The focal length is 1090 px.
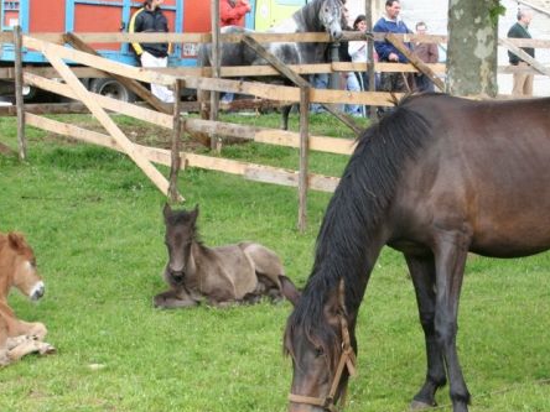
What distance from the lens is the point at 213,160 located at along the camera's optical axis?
1365cm

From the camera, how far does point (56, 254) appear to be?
11595mm

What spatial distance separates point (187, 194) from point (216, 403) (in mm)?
7301

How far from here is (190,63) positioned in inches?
897

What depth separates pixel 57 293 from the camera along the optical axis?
10.2 m

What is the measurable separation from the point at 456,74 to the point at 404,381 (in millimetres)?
3917

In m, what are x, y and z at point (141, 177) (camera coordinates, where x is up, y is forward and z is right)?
(0.38, 14.90, -1.80)

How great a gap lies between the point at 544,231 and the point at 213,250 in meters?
4.02

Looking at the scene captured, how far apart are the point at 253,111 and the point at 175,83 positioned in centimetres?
744

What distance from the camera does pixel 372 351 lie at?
27.7ft

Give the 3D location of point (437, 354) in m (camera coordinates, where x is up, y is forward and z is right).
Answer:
(-0.99, 7.21, 1.08)

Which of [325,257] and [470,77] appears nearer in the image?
[325,257]

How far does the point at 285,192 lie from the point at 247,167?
1.58 metres

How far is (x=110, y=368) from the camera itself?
7.97m

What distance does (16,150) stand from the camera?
15.8 m

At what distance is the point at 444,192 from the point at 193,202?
7.27 meters

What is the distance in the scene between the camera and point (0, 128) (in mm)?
17740

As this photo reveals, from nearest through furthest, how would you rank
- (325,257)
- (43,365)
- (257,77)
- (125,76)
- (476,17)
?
(325,257) → (43,365) → (476,17) → (125,76) → (257,77)

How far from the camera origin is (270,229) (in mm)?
12649

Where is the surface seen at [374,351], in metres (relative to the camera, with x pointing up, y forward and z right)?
(-1.14, 8.44, 0.77)

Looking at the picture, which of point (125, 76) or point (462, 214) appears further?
point (125, 76)

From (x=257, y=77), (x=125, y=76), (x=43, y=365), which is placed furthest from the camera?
(x=257, y=77)
